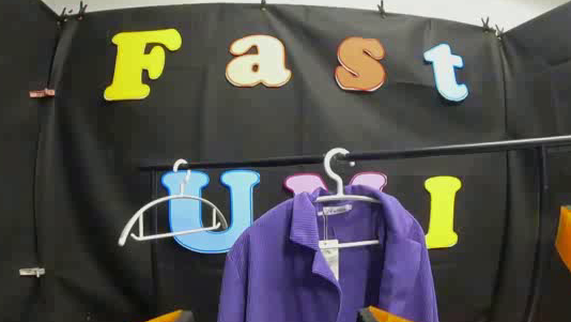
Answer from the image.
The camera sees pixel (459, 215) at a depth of 1195 millimeters.
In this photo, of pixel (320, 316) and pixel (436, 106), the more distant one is pixel (436, 106).
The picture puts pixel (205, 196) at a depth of 1120 millimeters.
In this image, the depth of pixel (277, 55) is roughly 1220 millimeters.
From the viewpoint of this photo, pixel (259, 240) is 560 millimeters away.
